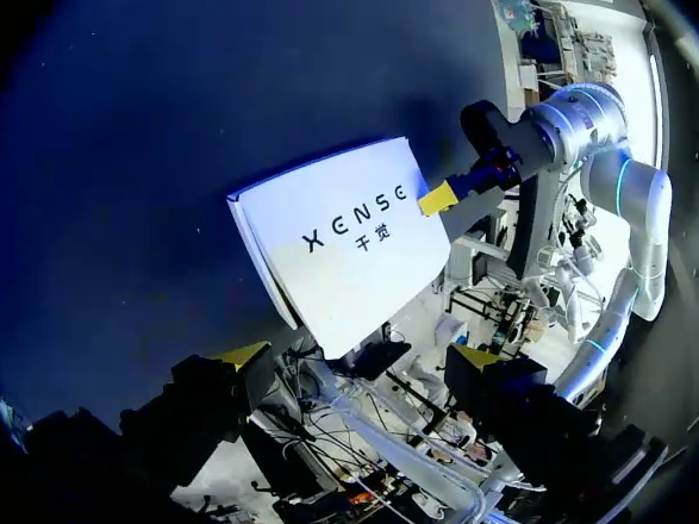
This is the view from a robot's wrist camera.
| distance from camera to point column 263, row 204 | 17.9 cm |
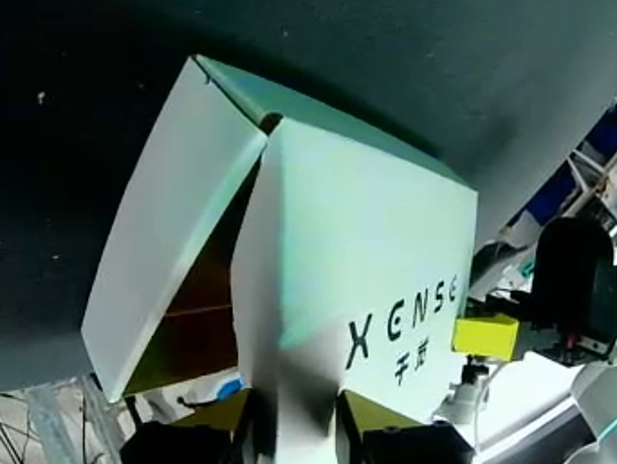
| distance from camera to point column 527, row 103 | 27.9 cm |
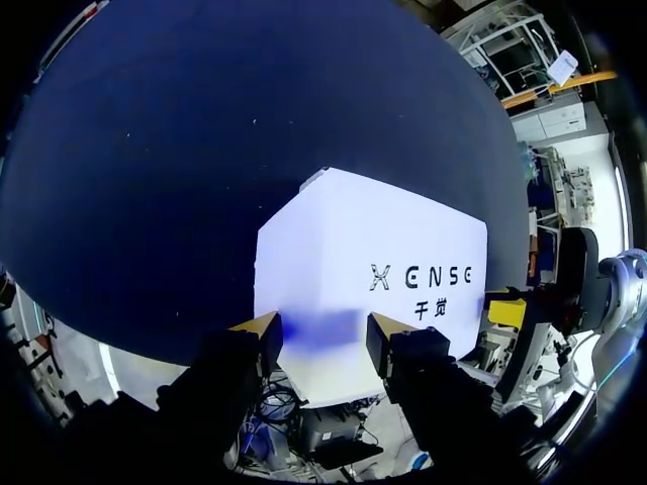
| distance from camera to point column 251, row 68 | 13.3 cm |
